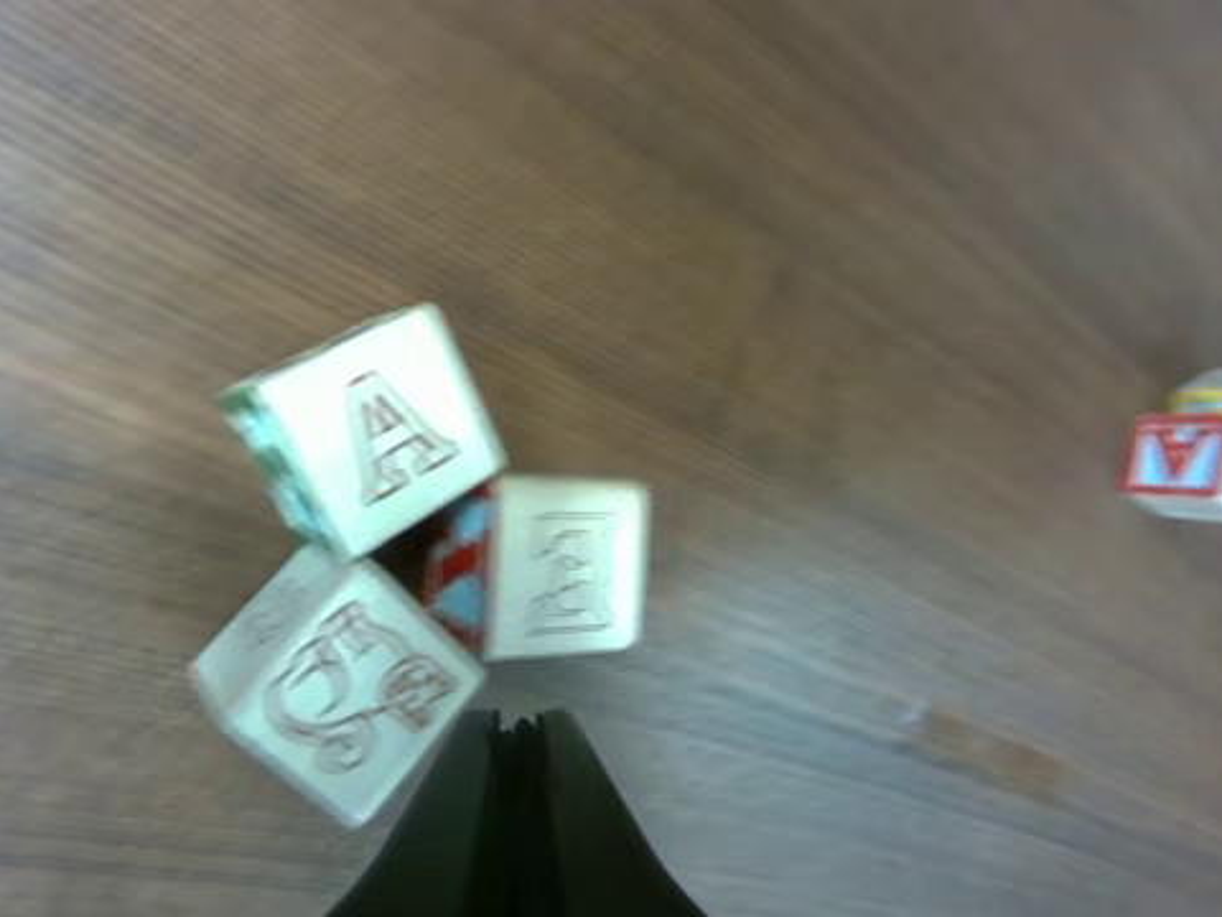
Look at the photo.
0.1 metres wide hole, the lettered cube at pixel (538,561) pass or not yes
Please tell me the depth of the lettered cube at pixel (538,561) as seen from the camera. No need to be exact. about 0.14 metres
